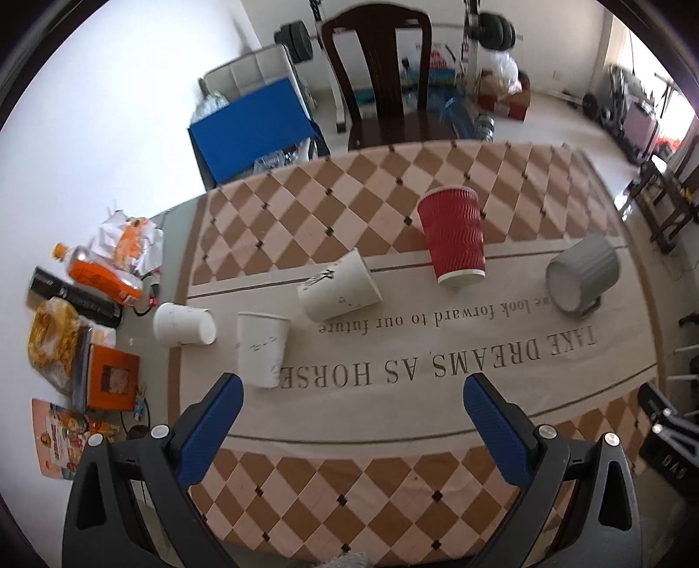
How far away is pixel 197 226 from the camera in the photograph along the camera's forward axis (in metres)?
0.490

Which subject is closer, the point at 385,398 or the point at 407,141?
the point at 385,398

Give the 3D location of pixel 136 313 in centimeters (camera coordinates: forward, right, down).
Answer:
(45.1, -46.8, 4.1)

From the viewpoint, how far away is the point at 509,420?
7.5 cm

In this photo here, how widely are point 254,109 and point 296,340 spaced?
0.954 metres

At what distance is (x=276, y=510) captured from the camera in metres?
0.281

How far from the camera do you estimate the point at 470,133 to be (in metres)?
1.239

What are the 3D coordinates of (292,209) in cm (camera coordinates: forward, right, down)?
(44.7, -10.1, -15.0)

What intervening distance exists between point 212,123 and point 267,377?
101.2 centimetres

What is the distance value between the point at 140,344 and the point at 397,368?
503mm

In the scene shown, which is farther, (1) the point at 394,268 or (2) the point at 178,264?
(2) the point at 178,264

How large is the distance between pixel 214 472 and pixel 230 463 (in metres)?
0.042

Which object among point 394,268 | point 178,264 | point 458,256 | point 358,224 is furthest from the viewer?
point 178,264

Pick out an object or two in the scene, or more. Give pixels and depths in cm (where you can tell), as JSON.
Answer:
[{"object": "red ribbed paper cup", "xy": [453, 233], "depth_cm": 30.0}, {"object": "checked tablecloth", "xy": [393, 472], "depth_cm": 28.1}, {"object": "grey mug", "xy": [581, 272]}, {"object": "orange bottle", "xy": [102, 275]}, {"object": "dark wooden chair", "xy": [380, 74], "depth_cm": 80.3}]

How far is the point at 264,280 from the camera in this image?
408mm

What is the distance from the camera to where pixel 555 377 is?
276 millimetres

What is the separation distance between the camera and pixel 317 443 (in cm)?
31.1

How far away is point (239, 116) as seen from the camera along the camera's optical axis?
2.660 feet
